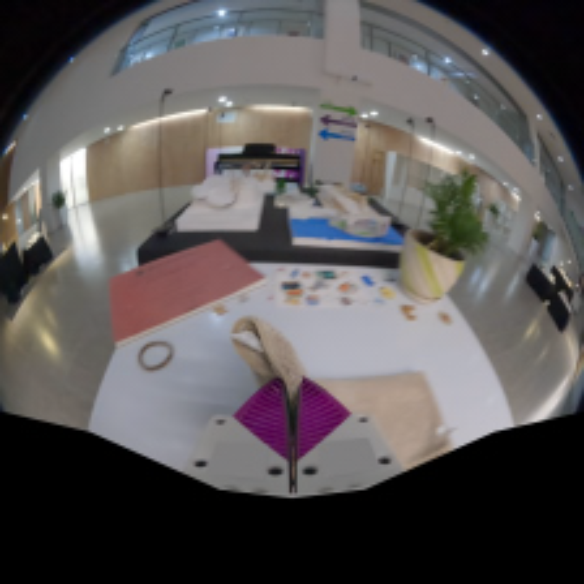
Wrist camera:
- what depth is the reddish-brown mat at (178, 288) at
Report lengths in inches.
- It's roughly 19.1 inches from the lens.
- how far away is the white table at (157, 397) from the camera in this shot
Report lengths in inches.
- Somewhere near 11.1 inches.
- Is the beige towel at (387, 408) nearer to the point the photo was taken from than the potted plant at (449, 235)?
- Yes.
